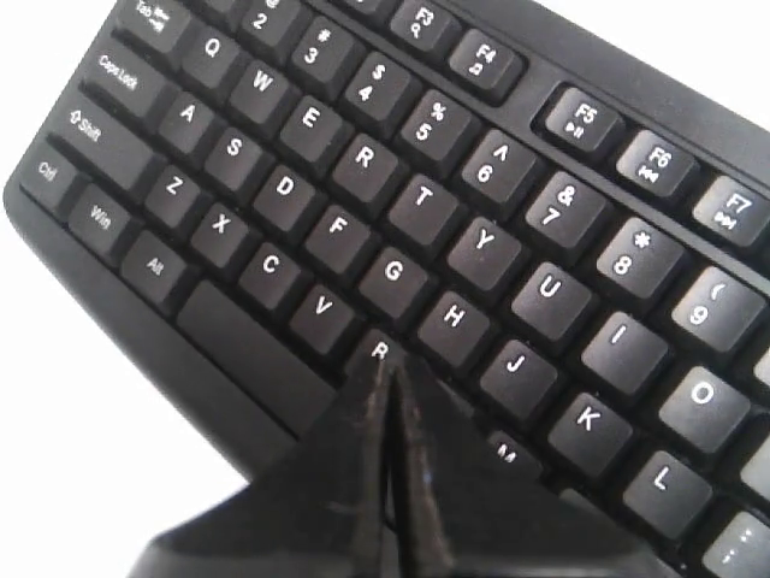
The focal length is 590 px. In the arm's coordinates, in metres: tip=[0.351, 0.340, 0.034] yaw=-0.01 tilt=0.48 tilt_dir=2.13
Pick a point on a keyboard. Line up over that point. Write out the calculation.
Keyboard: pixel (279, 192)
Spot straight below the gripper: (418, 406)
Error right in the picture ~ -0.040 m
Error up in the picture ~ 0.055 m
Picture right, in the arm's axes = (cos(yaw), sin(yaw)) = (cos(-0.01), sin(-0.01)) = (1.000, -0.010)
Picture up, in the arm's axes = (-sin(yaw), cos(yaw)) = (0.010, 1.000)
Move = error right * picture right + error up * picture up = -0.040 * (1.000, -0.010) + 0.055 * (0.010, 1.000) = (-0.039, 0.055) m
Goal = tip + move = (0.351, 0.340) + (-0.039, 0.055) = (0.312, 0.395) m
Length of the move = sqrt((-0.039)**2 + 0.055**2) = 0.067 m
Lined up to begin with (within 0.02 m)? 0.067 >= 0.02, so no
